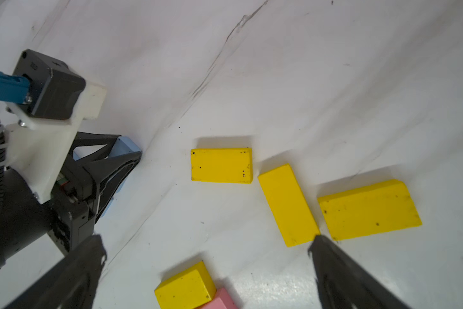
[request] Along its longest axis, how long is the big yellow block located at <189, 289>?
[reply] The actual length of the big yellow block located at <189, 289> is close to 2.5 in.
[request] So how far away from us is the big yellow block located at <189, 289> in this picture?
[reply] Along the camera's viewing axis, the big yellow block located at <189, 289> is 8.5 in out.
